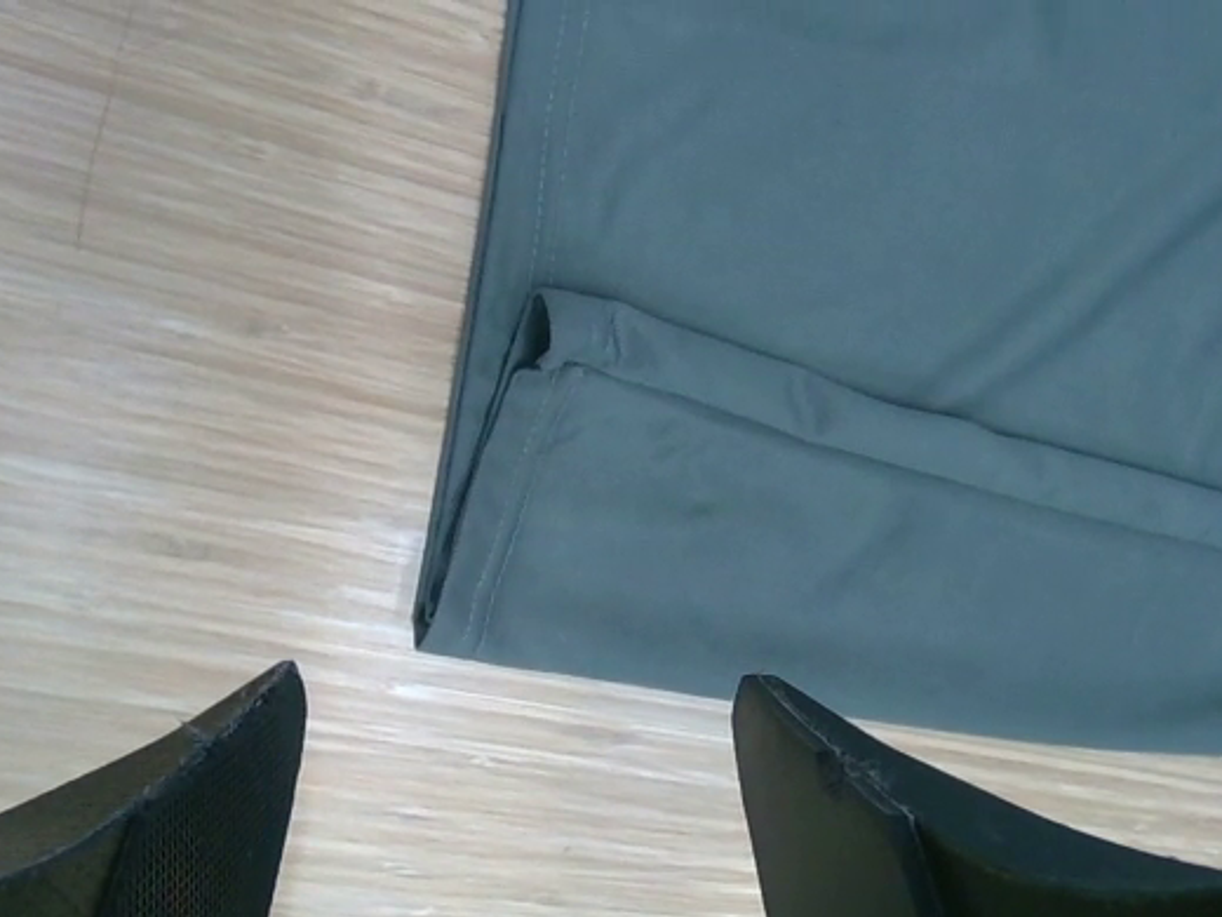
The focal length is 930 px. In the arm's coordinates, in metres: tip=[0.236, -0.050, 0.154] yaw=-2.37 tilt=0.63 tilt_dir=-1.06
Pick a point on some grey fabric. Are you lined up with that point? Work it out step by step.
Grey fabric: at (887, 398)
Spot straight below the gripper: (446, 506)
Offset right in the picture ~ 0.144 m
Offset up in the picture ~ 0.032 m
Picture right, in the arm's axes = (cos(yaw), sin(yaw)) = (cos(-2.37), sin(-2.37)) = (-0.717, -0.697)
Picture up, in the arm's axes = (-sin(yaw), cos(yaw)) = (0.697, -0.717)
Move = offset right * picture right + offset up * picture up = 0.144 * (-0.717, -0.697) + 0.032 * (0.697, -0.717) = (-0.081, -0.123) m
Target = tip + move = (0.236, -0.050) + (-0.081, -0.123) = (0.155, -0.173) m
Distance to move = sqrt((-0.081)**2 + (-0.123)**2) = 0.147 m
Lined up (within 0.02 m)? 0.147 >= 0.02, so no
